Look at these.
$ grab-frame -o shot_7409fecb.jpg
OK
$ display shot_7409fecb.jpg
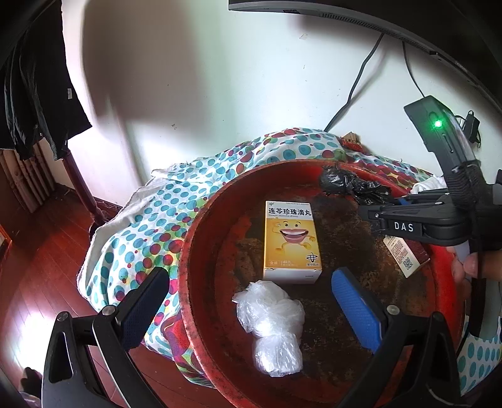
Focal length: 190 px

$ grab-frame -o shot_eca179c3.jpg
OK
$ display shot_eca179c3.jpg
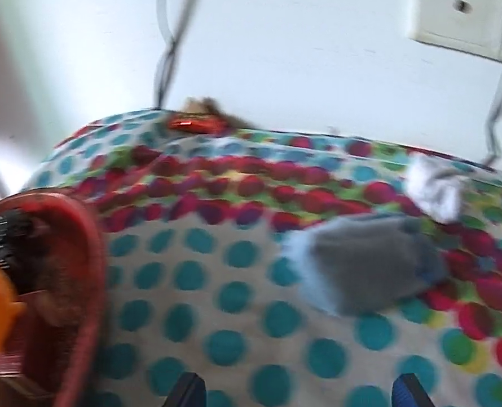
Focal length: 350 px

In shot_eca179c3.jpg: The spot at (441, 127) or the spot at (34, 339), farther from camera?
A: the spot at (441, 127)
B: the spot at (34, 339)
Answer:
A
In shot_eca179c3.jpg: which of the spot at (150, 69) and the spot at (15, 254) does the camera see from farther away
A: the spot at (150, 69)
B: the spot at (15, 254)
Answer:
A
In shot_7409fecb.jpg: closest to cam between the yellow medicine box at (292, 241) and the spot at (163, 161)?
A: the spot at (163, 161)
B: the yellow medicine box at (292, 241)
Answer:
B
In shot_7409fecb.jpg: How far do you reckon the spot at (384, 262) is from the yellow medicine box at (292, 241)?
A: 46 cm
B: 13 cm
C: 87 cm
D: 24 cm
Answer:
B
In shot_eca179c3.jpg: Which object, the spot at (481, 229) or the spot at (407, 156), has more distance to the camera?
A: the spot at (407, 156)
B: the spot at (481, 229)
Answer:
A
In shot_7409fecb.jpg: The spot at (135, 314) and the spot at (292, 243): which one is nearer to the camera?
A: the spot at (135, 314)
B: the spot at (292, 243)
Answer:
A
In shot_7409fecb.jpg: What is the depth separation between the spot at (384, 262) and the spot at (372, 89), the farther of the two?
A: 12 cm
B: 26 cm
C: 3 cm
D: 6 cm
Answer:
A
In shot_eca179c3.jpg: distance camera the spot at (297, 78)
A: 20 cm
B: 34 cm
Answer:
B
